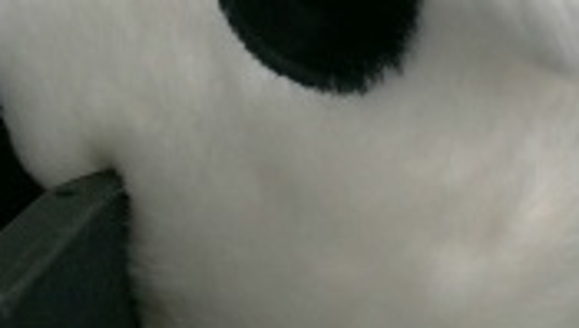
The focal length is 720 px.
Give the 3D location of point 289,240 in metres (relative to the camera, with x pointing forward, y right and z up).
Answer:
(0.080, 0.000, -0.008)

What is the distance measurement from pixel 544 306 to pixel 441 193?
0.018 meters

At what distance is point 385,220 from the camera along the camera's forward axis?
0.076m

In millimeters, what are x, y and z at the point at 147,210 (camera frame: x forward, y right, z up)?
(88, -17, -6)

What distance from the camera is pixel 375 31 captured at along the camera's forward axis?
0.074 m

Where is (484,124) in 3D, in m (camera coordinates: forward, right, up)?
(0.072, 0.020, 0.004)

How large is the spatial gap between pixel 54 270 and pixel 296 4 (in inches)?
1.42

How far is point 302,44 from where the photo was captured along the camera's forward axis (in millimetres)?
76

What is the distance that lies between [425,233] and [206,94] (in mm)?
28

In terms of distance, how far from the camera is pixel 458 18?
2.75 inches

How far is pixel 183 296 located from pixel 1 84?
34mm

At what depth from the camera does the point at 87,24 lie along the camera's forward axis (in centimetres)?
8.5

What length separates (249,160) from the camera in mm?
80

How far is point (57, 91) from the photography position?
8.8 centimetres

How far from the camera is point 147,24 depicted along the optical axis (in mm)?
82

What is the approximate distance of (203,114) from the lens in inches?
3.18
